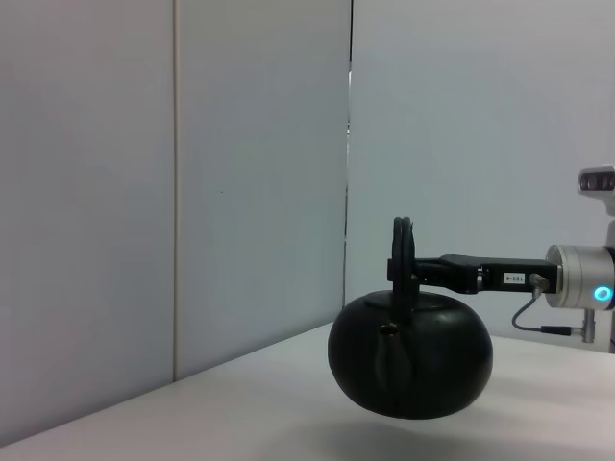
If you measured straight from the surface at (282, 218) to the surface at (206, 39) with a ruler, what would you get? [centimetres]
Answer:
Roughly 26.9 centimetres.
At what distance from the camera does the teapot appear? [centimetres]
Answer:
Roughly 42.6 centimetres.
